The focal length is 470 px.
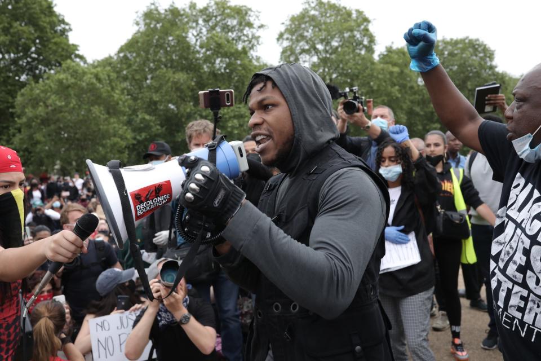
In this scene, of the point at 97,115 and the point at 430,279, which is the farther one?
the point at 97,115

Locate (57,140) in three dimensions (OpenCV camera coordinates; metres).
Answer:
(-9.60, -1.79, 21.20)

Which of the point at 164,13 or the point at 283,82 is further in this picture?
the point at 164,13

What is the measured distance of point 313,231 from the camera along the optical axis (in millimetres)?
1513

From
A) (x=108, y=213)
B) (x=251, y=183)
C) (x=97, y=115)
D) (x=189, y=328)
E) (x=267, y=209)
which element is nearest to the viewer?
(x=108, y=213)

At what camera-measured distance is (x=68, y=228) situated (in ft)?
17.5

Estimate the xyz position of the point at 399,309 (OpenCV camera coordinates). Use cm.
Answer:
(107, 108, 391)

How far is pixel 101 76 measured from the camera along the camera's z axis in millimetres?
23281

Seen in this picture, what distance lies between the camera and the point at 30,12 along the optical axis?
83.9ft

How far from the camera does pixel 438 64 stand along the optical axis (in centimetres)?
243

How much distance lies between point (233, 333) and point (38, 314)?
6.06ft

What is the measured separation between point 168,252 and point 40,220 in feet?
24.2

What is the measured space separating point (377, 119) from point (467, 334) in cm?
292

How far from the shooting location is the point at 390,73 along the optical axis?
1116 inches

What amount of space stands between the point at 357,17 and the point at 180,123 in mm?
13465

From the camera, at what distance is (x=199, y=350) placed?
3682 millimetres

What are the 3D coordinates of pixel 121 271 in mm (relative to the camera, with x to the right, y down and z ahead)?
(-1461, 892, 4605)

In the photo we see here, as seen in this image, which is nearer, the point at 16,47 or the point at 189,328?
the point at 189,328

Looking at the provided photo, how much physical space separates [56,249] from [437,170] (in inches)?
165

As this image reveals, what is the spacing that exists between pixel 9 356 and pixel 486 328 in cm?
525

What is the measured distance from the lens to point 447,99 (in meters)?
2.41

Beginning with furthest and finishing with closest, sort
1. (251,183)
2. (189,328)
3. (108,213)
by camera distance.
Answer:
(251,183)
(189,328)
(108,213)

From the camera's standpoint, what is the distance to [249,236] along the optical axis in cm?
137
